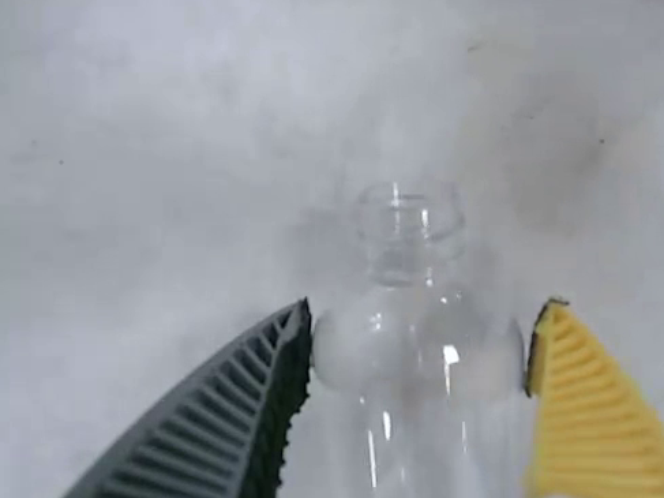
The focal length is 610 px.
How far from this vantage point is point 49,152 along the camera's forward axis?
5.54 inches

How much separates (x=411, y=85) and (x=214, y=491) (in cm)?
8.8

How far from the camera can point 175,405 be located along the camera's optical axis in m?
0.10

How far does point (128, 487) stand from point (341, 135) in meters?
0.08

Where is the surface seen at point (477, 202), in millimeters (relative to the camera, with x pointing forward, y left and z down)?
(138, -33, -11)

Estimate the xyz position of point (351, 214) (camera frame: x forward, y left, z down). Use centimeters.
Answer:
(14.1, -0.4, -0.8)

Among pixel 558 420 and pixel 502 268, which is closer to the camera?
pixel 558 420

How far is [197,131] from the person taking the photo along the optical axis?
137 mm

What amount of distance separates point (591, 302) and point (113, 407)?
12.3cm

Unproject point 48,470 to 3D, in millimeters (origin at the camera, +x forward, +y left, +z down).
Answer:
(173, 76, 59)

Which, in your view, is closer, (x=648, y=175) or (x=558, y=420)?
(x=558, y=420)

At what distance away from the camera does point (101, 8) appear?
13.0 cm

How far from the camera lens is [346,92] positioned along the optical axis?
13.2 centimetres

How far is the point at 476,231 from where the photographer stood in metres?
0.14

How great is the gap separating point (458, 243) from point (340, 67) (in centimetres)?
4.8

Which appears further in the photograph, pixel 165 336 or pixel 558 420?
pixel 165 336

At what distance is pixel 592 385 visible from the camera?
101 millimetres

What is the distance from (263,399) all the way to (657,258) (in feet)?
0.32

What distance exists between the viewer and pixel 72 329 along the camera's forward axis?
15.6cm

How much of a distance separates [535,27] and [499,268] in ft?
0.18

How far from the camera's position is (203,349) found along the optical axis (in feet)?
0.51
